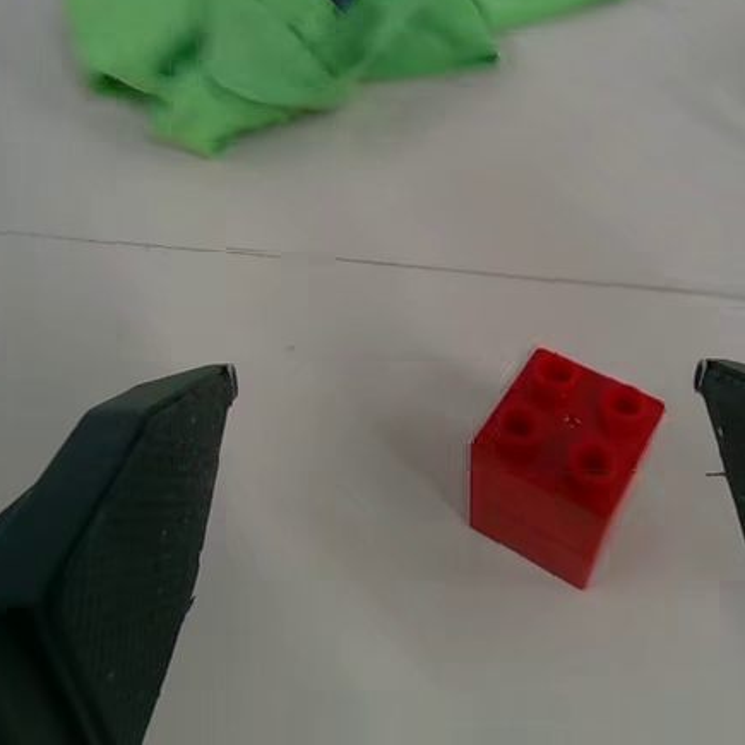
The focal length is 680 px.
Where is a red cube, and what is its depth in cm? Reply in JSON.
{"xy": [566, 459], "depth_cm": 13.7}
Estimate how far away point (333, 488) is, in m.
0.173
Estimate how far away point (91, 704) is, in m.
0.060
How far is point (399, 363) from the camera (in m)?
0.201
